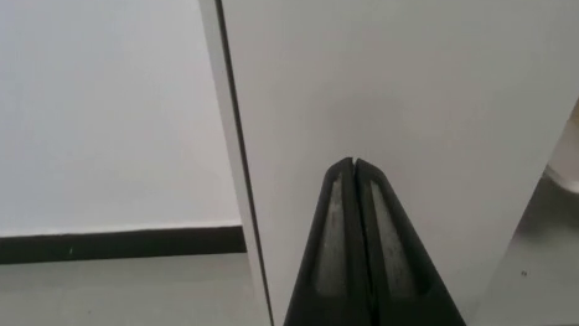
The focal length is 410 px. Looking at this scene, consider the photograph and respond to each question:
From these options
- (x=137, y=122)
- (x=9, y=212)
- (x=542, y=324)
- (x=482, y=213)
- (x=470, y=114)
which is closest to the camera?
(x=470, y=114)

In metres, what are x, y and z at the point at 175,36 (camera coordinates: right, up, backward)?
(-0.136, 0.150, -0.511)

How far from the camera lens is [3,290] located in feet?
2.368

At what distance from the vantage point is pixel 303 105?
252mm

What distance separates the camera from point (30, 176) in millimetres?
649

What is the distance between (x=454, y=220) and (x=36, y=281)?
2.363 feet

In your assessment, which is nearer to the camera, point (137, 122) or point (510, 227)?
point (510, 227)

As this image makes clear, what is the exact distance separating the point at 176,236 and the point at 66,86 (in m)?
0.293

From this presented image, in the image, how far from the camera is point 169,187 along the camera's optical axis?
661 millimetres

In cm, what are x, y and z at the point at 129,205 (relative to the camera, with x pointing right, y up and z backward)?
(-26.1, -7.0, -68.5)

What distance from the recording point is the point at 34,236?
0.722 m

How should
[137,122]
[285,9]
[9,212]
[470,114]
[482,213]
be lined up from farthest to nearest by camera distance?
[9,212] → [137,122] → [482,213] → [470,114] → [285,9]

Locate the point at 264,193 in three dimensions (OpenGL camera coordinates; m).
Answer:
(-0.018, -0.023, -0.295)

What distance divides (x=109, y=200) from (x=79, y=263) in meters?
0.168

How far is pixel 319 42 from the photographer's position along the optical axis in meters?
0.229

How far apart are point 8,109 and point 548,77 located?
63.1cm

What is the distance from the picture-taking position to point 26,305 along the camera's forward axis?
0.695 m

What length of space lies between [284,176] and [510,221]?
20.3 cm

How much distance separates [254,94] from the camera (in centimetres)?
24.6

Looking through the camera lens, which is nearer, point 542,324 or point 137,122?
point 542,324

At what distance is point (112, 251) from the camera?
29.05 inches

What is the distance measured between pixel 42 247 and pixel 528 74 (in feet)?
2.568
